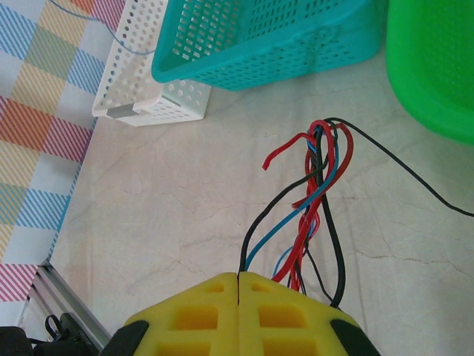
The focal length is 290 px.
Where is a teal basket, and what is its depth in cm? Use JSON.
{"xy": [203, 30], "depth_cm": 38.2}
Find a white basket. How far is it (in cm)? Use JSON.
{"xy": [183, 96], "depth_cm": 38.7}
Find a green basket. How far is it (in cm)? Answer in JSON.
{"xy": [430, 35], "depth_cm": 18.2}
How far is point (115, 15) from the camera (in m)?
0.745
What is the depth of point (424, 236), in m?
0.220
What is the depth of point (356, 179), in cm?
26.3
